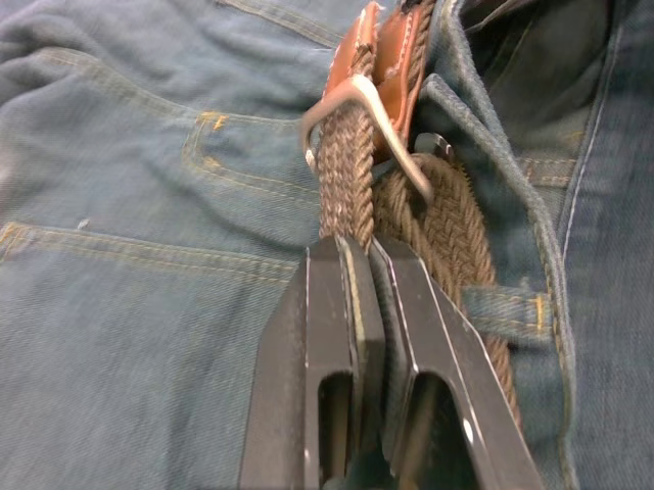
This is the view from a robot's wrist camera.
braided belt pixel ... <341, 174>
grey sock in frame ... No.
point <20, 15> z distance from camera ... 0.269 meters.
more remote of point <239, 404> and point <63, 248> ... Point <63, 248>.
